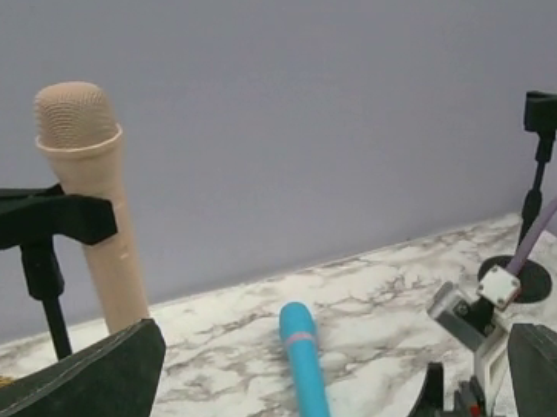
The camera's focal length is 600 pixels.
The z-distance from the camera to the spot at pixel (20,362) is 729 mm.
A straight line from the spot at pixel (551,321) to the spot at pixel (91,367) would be 786 mm long.
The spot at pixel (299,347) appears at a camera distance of 688 mm.
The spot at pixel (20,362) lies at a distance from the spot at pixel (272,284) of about 328 mm.
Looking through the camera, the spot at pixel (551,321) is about 776 mm away.
